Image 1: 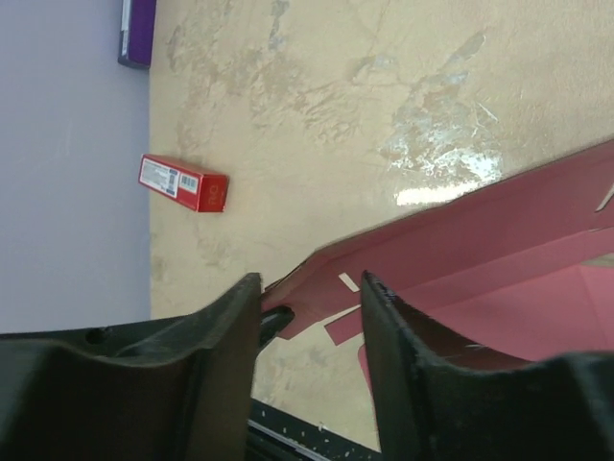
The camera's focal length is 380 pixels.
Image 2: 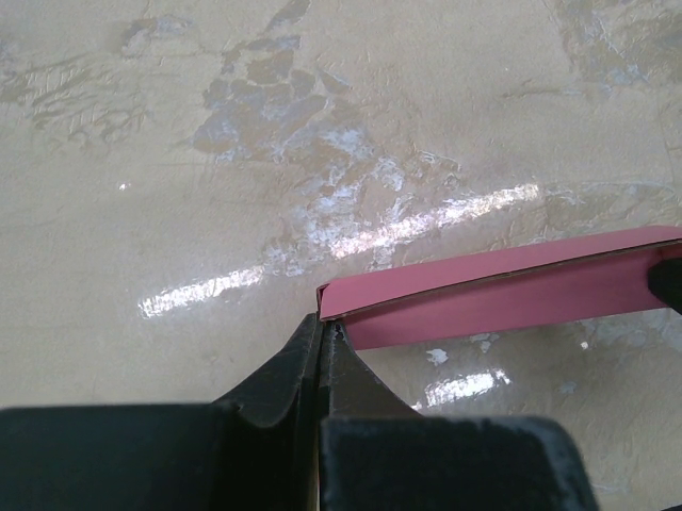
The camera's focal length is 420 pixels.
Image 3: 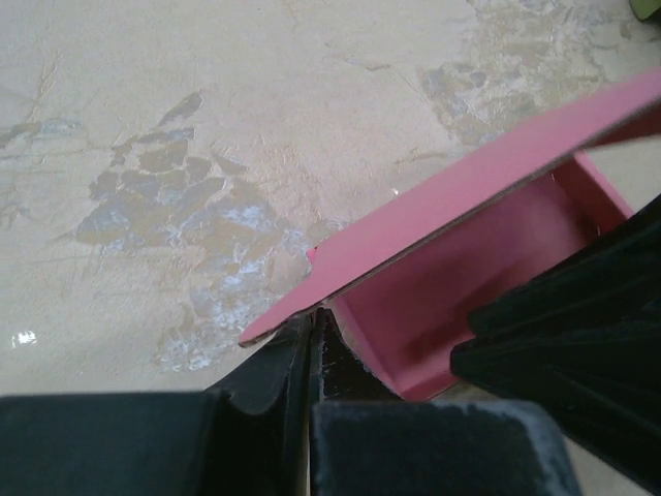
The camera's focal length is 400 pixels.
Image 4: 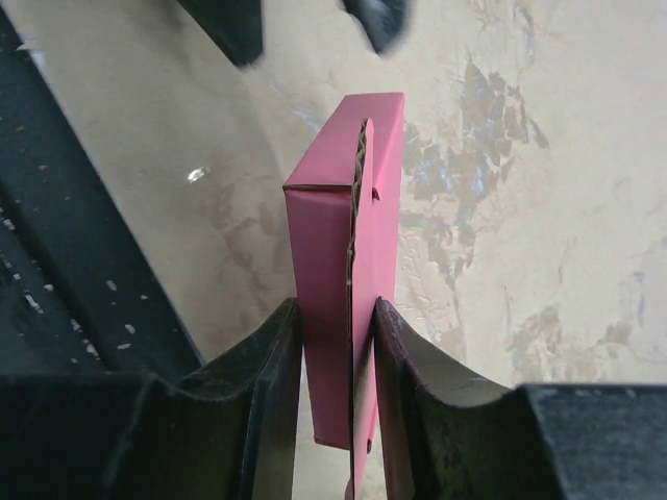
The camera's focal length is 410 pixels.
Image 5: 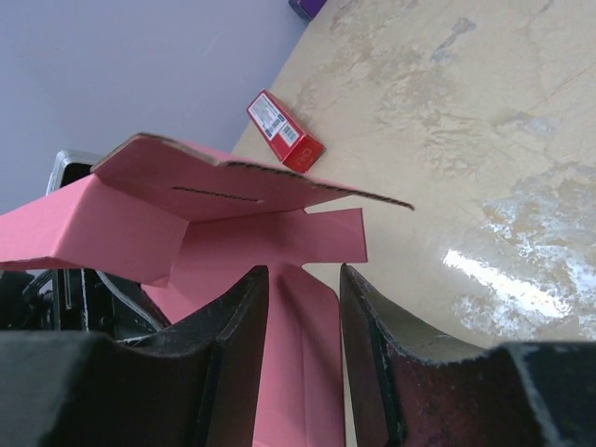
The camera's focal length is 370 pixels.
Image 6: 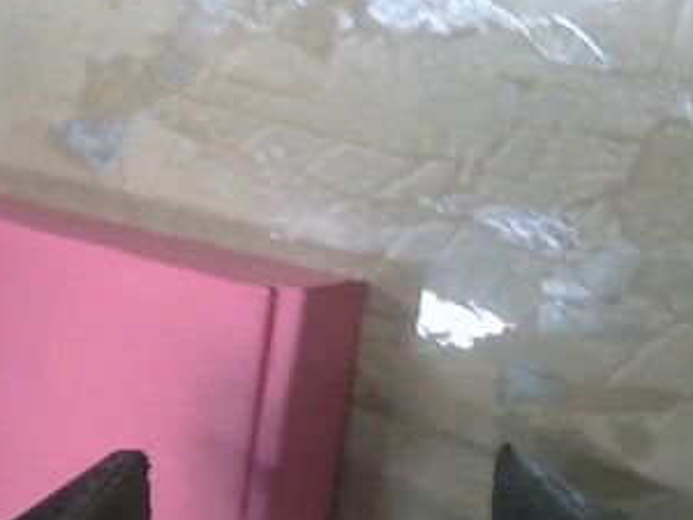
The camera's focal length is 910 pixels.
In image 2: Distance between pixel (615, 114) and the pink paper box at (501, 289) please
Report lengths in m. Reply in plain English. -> 0.164 m or so.
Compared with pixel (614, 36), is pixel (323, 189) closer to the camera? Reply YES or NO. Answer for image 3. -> YES
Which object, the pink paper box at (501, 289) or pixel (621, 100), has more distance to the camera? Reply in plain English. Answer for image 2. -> Pixel (621, 100) is the farther one.
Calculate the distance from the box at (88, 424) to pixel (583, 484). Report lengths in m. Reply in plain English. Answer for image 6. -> I get 0.096 m.
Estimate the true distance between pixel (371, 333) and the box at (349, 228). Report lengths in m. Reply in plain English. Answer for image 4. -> Close to 0.050 m.
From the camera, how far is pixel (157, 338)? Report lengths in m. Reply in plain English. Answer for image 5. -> 0.076 m, roughly.
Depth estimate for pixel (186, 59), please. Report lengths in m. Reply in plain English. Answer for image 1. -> Roughly 0.573 m from the viewpoint.
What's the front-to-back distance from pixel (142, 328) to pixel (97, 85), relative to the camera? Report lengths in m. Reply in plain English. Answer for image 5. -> Pixel (97, 85) sits 0.348 m further back.
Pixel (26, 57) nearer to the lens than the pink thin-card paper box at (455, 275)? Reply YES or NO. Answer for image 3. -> NO
